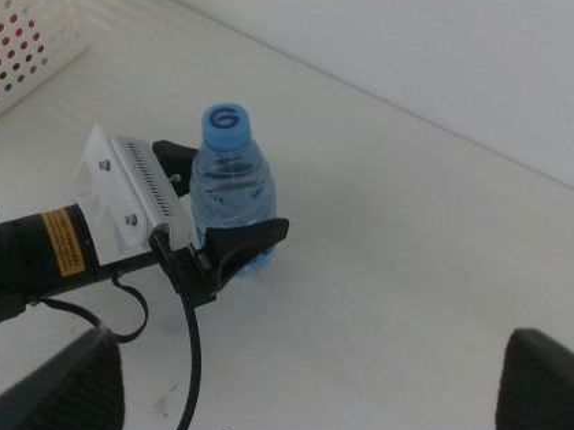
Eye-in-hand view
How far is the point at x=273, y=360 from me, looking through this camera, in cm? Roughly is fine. Looks like 49 centimeters.
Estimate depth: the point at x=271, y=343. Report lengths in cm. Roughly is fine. That's 50 centimeters.
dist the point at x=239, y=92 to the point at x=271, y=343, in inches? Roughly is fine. 11 inches
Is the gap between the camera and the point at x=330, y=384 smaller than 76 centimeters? yes
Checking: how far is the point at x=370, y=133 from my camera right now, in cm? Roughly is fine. The depth is 62 centimeters.
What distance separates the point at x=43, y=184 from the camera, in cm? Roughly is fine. 57 centimeters.
